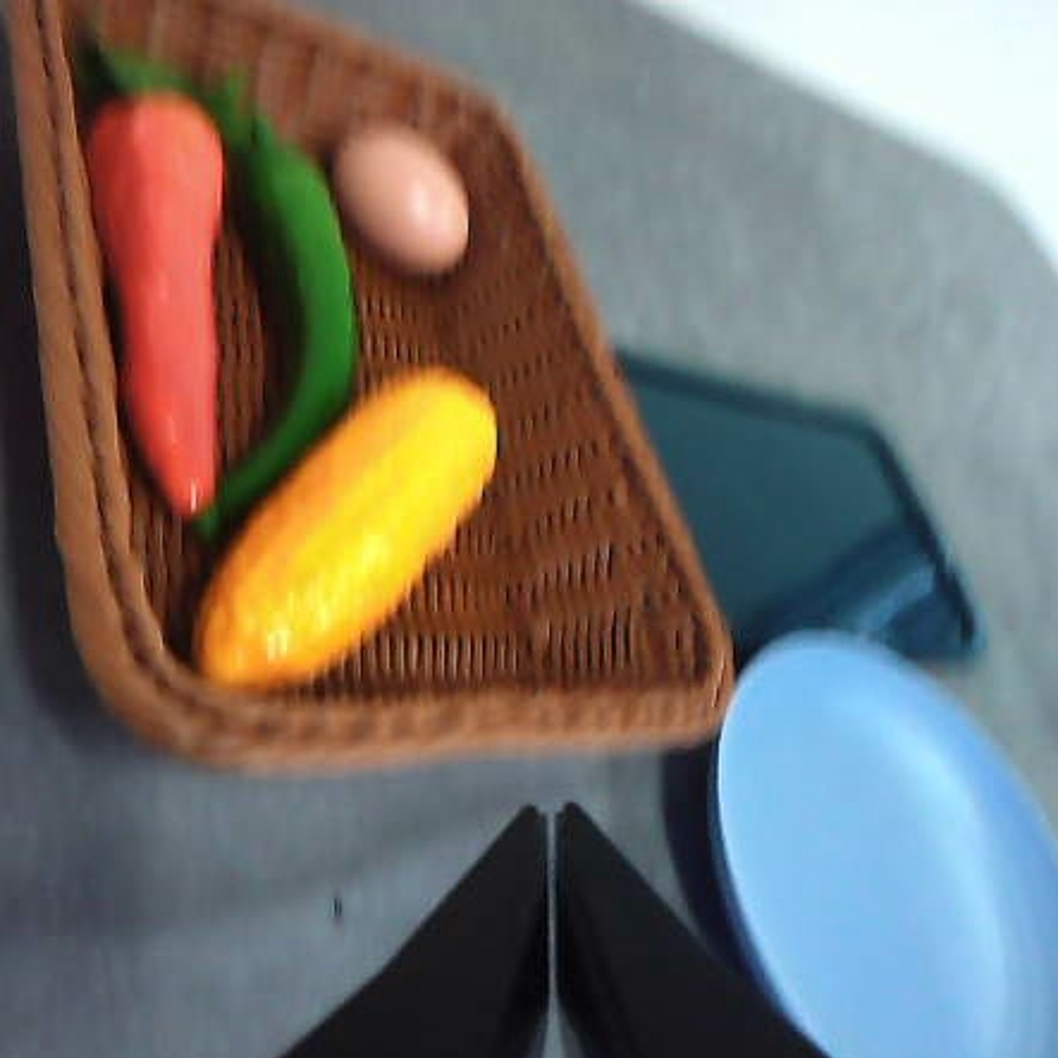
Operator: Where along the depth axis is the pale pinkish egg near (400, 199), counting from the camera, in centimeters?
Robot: 41.4 cm.
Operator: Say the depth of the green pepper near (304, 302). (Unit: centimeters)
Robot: 35.5 cm.
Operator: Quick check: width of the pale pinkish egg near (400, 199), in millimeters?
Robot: 63 mm.
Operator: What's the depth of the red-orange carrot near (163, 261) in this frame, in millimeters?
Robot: 319 mm.
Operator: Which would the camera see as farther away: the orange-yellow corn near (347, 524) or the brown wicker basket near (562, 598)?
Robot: The brown wicker basket.
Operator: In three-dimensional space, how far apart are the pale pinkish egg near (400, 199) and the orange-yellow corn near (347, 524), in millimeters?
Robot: 177 mm.
